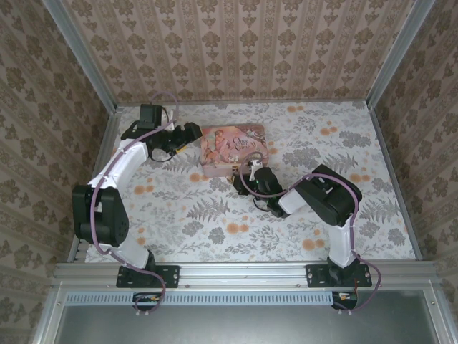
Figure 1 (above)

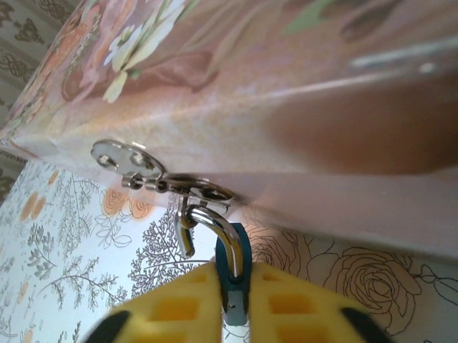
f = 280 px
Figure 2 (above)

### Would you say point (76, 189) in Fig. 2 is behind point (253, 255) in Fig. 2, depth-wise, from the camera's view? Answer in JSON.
{"estimate": true}

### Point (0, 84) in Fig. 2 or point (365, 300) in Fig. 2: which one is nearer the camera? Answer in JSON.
{"estimate": "point (365, 300) in Fig. 2"}

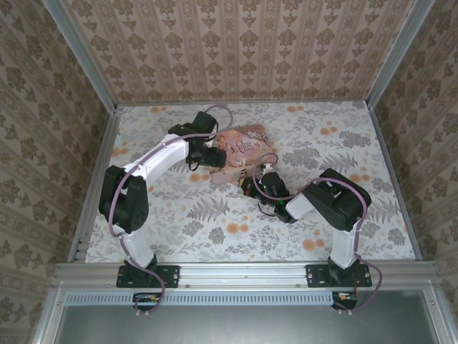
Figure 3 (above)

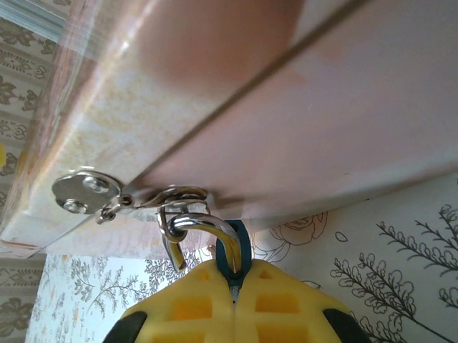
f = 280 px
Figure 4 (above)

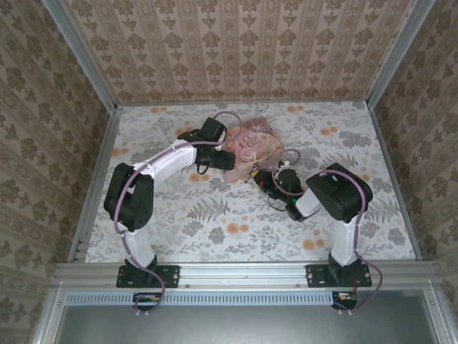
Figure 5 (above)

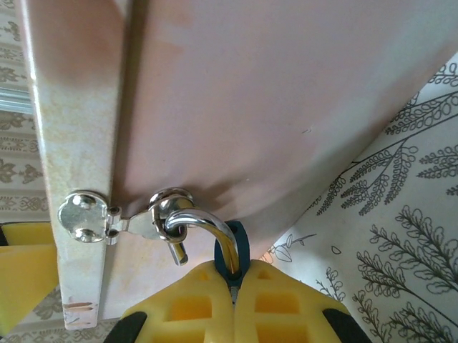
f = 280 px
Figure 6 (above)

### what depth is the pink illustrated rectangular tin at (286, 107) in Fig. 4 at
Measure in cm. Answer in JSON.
{"estimate_cm": 4.9}

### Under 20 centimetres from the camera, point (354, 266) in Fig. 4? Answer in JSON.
{"estimate": true}

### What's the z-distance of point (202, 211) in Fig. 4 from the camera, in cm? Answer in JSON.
{"estimate_cm": 8.4}

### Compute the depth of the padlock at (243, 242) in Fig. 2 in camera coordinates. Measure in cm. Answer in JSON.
{"estimate_cm": 8.7}

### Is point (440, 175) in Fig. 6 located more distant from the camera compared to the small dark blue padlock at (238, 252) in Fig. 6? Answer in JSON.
{"estimate": false}

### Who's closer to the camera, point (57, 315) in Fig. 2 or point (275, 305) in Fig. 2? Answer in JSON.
{"estimate": "point (275, 305) in Fig. 2"}

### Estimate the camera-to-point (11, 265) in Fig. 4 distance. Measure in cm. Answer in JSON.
{"estimate_cm": 53.5}

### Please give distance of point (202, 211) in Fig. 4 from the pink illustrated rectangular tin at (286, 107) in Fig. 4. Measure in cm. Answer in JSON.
{"estimate_cm": 4.5}

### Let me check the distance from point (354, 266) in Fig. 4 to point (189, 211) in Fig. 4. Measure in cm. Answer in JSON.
{"estimate_cm": 5.5}

